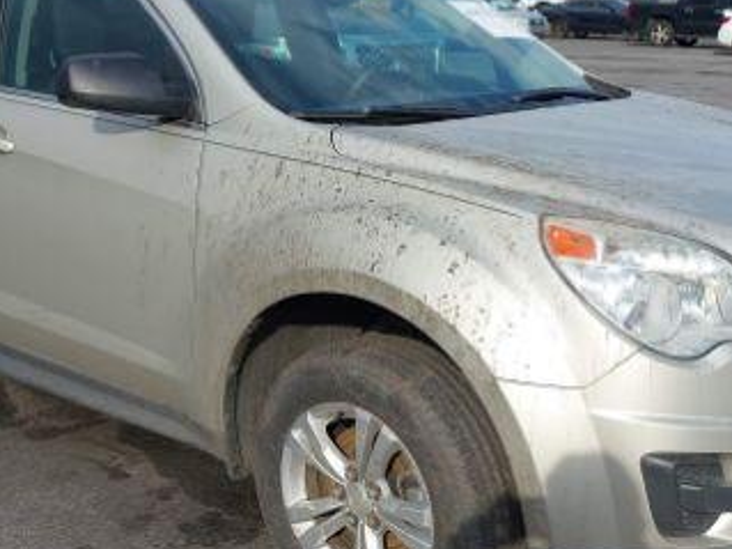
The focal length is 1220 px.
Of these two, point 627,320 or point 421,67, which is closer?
point 627,320

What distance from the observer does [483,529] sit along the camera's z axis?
2.88 m

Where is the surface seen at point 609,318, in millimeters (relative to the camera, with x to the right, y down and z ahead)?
(530, 96, 2683)

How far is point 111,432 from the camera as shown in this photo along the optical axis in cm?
465

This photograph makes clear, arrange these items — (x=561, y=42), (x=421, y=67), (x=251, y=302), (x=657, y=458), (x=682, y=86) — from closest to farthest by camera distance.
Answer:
(x=657, y=458) → (x=251, y=302) → (x=421, y=67) → (x=682, y=86) → (x=561, y=42)

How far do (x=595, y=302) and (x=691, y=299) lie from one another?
216mm

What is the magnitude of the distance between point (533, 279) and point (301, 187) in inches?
29.5

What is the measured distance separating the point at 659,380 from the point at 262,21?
1.76 metres

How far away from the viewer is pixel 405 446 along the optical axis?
9.70 ft

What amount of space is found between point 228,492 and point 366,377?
1334 mm

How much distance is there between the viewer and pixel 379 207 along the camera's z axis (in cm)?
301

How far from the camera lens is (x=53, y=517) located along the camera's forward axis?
392 centimetres

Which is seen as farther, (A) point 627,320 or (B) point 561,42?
(B) point 561,42

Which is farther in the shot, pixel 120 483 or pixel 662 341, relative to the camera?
pixel 120 483

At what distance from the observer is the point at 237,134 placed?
3370mm

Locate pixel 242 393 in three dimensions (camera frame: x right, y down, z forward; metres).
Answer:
(-0.35, 0.34, 3.47)

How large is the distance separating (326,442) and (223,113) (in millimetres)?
964

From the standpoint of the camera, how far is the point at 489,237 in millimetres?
2814

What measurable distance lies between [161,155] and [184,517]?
1.21 metres

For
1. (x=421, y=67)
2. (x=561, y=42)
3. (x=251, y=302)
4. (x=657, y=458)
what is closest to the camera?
(x=657, y=458)

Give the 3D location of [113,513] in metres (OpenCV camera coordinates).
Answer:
(-0.83, 0.78, 3.96)

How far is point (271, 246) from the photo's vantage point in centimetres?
320

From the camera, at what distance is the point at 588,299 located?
2705 mm
